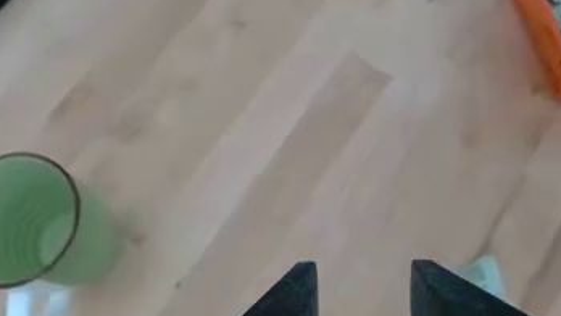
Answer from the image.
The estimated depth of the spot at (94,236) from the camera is 0.368 m.
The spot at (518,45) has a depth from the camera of 0.483 m.
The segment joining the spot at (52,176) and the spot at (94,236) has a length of 0.049 m.
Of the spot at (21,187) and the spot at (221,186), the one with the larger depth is the spot at (221,186).
